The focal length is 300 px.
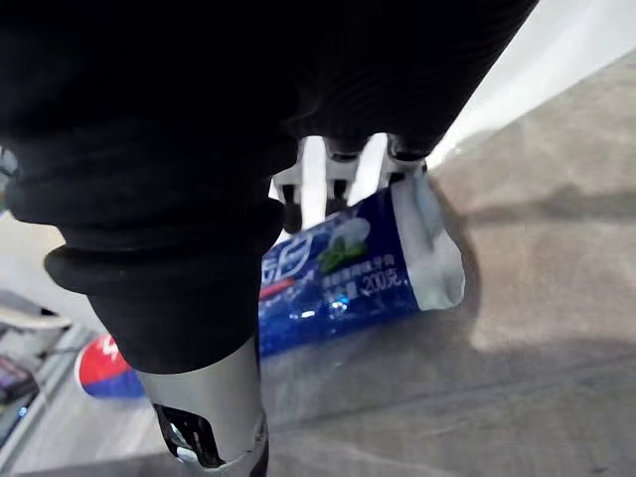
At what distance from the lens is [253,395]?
0.081 metres

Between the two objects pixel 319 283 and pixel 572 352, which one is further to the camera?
pixel 319 283

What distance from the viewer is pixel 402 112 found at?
70mm

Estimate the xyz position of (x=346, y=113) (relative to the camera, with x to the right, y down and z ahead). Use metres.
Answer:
(0.008, -0.032, 0.069)

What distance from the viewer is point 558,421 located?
8.8 centimetres

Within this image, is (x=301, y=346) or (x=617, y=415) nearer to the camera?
(x=617, y=415)

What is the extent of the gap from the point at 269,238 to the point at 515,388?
0.320ft

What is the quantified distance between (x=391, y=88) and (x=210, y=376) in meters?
0.074

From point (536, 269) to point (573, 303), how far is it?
0.019 metres

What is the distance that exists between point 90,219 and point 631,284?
0.160m

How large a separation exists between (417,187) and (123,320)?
0.384ft

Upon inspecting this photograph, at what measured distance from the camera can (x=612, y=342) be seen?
0.311 ft

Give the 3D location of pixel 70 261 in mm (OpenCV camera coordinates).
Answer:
(-44, 2, 54)

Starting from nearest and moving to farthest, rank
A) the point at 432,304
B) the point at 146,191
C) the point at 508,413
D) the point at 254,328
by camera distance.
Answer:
the point at 146,191
the point at 254,328
the point at 508,413
the point at 432,304

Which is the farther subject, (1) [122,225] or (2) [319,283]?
(2) [319,283]

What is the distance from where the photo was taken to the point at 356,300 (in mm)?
129

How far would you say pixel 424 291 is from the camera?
0.385 feet

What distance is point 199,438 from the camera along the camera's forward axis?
0.076 meters

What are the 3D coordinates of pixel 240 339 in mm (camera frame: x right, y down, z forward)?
(-16, 21, 70)

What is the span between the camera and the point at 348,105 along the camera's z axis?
0.216ft

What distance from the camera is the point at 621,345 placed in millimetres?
93

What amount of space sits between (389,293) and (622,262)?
0.280 ft

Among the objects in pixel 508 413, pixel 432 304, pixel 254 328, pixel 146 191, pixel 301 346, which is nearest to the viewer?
pixel 146 191
